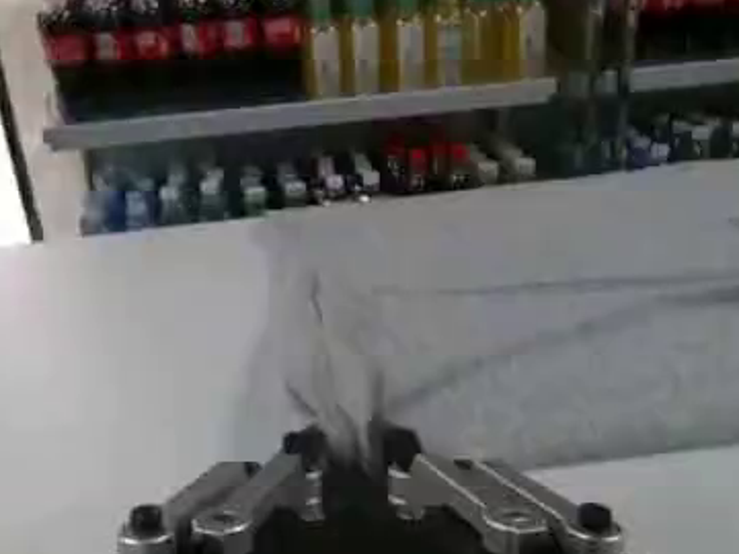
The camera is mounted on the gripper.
Find the depth of pixel (602, 107). I need it in centimetres. Digits only. -> 115.3
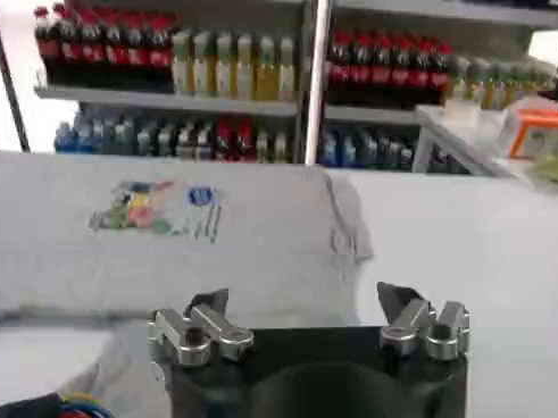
Find the depth of pixel (241, 128). I need it in centimetres. Digits only. -> 142.1
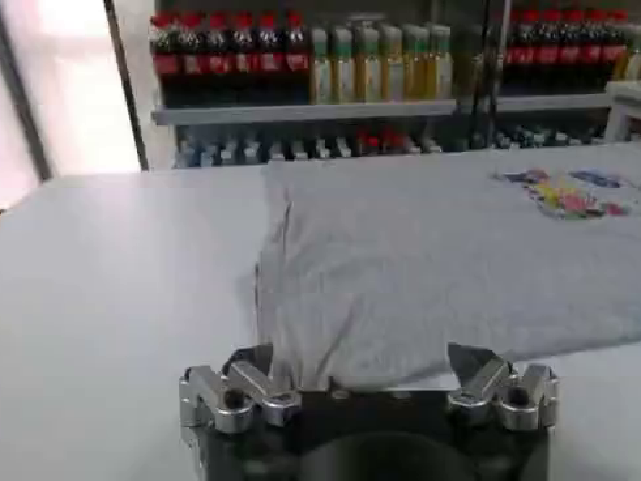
Find the depth of pixel (95, 130). I need it in centimetres. Digits only. -> 186.0
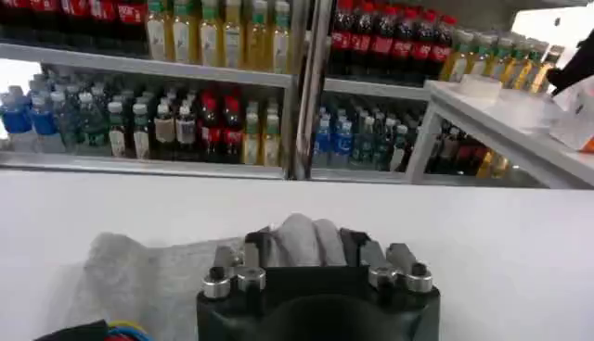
Find the depth of pixel (503, 15). I need it in centimetres. Digits only. -> 99.6
